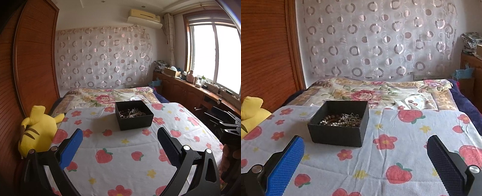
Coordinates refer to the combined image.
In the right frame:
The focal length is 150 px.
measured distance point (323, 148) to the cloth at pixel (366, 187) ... 14.7cm.
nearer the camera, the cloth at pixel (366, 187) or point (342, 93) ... The cloth at pixel (366, 187).
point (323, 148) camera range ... 33.5cm.
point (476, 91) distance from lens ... 146.0cm.
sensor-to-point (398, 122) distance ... 40.5cm.
